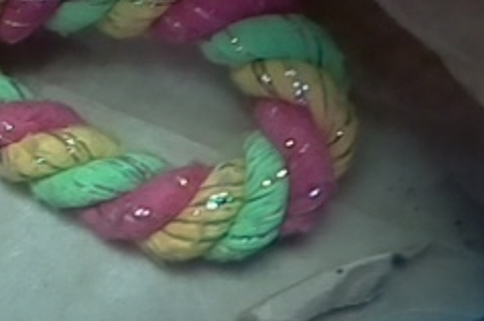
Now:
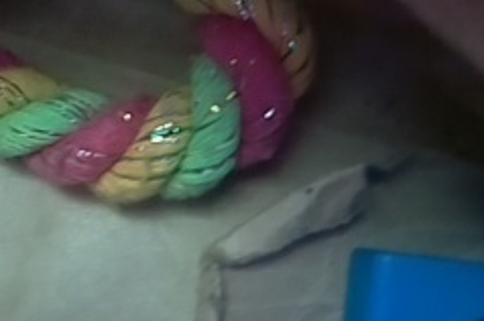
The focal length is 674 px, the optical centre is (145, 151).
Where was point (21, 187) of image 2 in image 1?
[67, 237]
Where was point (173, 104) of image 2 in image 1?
[228, 175]
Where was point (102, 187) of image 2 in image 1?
[152, 245]
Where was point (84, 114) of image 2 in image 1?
[143, 176]
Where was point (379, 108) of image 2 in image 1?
[401, 196]
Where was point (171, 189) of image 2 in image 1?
[216, 252]
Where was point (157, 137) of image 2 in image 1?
[212, 203]
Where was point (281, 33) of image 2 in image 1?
[332, 122]
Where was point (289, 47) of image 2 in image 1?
[338, 135]
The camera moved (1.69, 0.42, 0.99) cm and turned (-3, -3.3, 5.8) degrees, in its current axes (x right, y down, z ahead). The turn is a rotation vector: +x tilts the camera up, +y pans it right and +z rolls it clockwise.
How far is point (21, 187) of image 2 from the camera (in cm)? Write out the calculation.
Match in image 1: (67, 237)
Lens distortion: small
With the camera's turn undone = (67, 237) rotated by (3, 3.3, -5.8) degrees = (114, 206)
Disparity in x = 114 - 21 = 93 px
Pixels from centre = 114 - 145 = -31 px
Depth = (focal length · move right - pixels from centre · move ahead) / disparity = (674 · 1.69 - (-31) · 0.99) / 93 = (1139.06 - (-30.69)) / 93 = 1169.75 / 93 = 12.6 cm
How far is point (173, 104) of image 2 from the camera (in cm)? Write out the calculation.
Match in image 1: (228, 175)
Lens distortion: small
With the camera's turn undone = (228, 175) rotated by (3, 3.3, -5.8) degrees = (268, 129)
Disparity in x = 268 - 173 = 95 px
Pixels from centre = 268 - 145 = 123 px
Depth = (focal length · move right - pixels from centre · move ahead) / disparity = (674 · 1.69 - 123 · 0.99) / 95 = (1139.06 - 121.77) / 95 = 1017.29 / 95 = 10.7 cm
